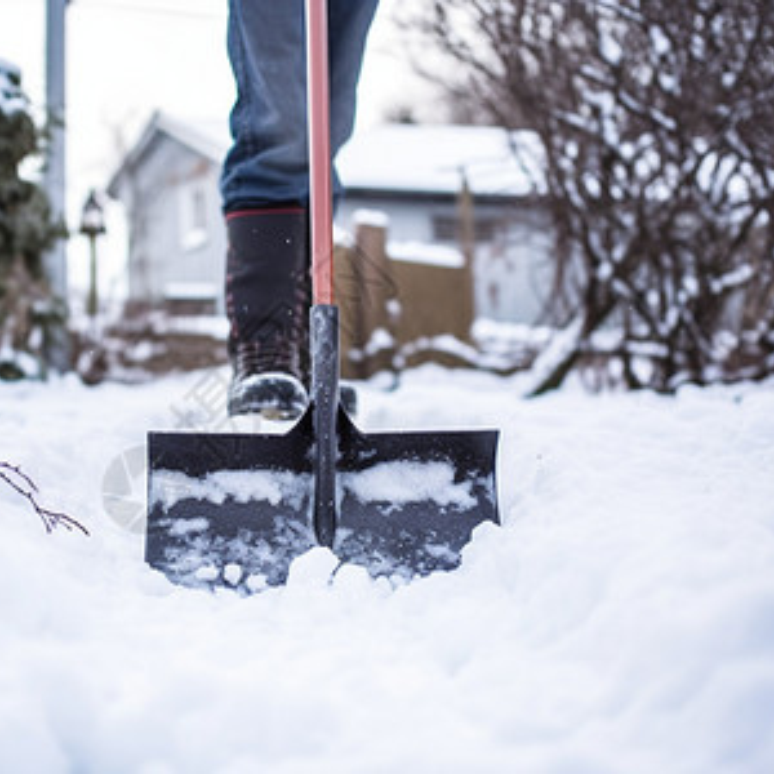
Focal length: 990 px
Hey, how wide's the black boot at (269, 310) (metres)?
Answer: I'd estimate 0.12 m.
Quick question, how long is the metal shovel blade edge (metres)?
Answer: 0.46 m end to end.
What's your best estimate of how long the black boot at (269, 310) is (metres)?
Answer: around 0.31 m
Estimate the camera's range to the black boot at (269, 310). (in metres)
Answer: Maybe 1.48 m.
